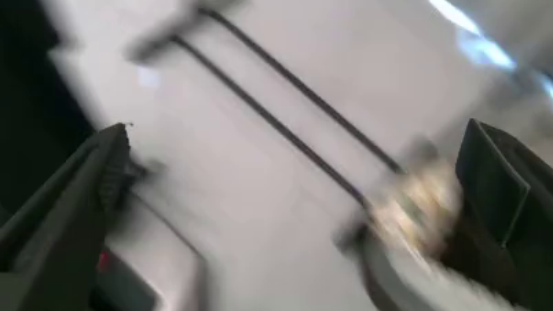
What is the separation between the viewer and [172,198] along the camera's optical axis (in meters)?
1.040

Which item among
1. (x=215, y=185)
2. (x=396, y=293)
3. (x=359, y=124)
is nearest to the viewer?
(x=396, y=293)

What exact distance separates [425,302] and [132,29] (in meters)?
0.986

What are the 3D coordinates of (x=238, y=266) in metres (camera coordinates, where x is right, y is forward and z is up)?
(-0.087, 1.009, -0.249)

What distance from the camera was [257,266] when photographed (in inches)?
40.07

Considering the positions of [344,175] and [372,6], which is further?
[372,6]

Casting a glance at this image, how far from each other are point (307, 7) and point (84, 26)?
0.656 meters

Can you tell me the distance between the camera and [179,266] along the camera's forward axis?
73.3cm

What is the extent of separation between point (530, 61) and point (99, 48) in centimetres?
125.7

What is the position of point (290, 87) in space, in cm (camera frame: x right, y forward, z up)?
(3.9, 123.8, 19.0)

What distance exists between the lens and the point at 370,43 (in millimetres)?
1369

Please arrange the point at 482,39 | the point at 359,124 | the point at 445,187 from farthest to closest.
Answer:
the point at 482,39 → the point at 359,124 → the point at 445,187

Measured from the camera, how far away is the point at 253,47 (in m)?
1.267

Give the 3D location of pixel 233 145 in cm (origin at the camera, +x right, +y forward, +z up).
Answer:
(-11.1, 112.8, 2.7)

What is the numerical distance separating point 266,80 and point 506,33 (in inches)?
29.47

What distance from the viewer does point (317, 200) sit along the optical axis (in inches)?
43.97

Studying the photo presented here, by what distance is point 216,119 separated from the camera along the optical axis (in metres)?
1.148

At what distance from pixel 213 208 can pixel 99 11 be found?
0.647 metres

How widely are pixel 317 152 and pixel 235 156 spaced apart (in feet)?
0.706

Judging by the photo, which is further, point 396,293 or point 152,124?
point 152,124

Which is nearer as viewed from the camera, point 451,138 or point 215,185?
point 215,185

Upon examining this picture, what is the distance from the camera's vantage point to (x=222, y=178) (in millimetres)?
1086

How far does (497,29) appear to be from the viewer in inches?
53.84
